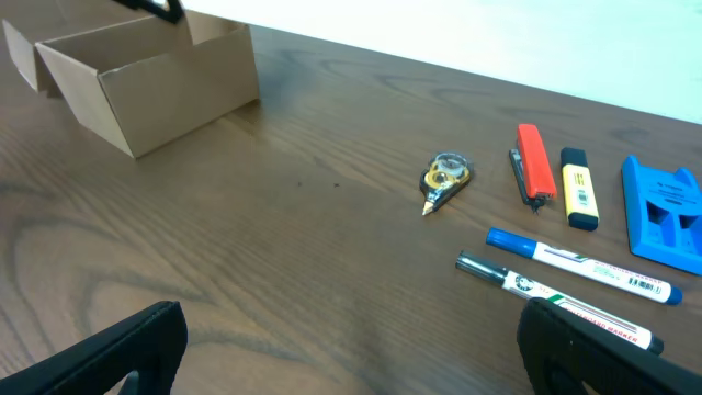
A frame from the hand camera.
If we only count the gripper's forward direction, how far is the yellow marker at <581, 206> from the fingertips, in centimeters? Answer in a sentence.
Moving straight along its axis, the tool tip reaches the level of the yellow marker at <581, 206> after 22 centimeters.

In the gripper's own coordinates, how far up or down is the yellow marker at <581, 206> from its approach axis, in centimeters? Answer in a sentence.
The up/down move of the end effector in its own frame that lines it up with the yellow marker at <581, 206> is 7 centimeters down.

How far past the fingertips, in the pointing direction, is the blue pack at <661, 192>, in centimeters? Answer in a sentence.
In the pointing direction, the distance still to close between the jaws and the blue pack at <661, 192> is 23 centimeters.

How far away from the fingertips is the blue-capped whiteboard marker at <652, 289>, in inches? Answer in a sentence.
The separation between the fingertips and the blue-capped whiteboard marker at <652, 289> measures 11 inches.

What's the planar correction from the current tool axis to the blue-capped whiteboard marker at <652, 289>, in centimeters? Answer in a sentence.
To line the gripper up with the blue-capped whiteboard marker at <652, 289> in its own frame, it should move 23 centimeters to the right and 10 centimeters down.

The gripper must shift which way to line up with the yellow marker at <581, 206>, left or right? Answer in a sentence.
To center on the yellow marker at <581, 206>, the arm must translate right.

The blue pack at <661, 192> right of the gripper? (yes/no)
Yes

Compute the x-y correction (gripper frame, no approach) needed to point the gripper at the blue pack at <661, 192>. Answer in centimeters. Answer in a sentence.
In the gripper's frame, pointing the fingers straight at the blue pack at <661, 192> calls for a shift of 29 centimeters to the right and 6 centimeters down.

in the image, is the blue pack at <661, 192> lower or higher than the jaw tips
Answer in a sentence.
The blue pack at <661, 192> is higher in the image.

